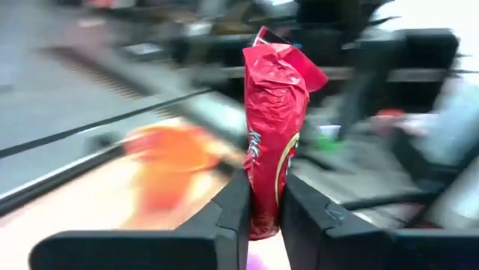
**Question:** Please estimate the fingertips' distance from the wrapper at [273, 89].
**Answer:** roughly 44 millimetres

